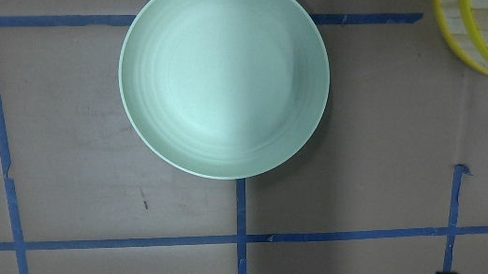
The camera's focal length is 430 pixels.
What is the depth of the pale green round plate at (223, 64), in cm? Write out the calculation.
Physical size ≈ 19.9 cm
Opposite edges: (119, 75), (329, 75)
Size in pixels = 329 - 119 = 210 px
Distance = focal length · physical size / size in pixels = 430 · 19.9 / 210 = 40.7 cm
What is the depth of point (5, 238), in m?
0.47
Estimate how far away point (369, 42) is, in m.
0.44
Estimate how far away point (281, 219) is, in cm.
48.6
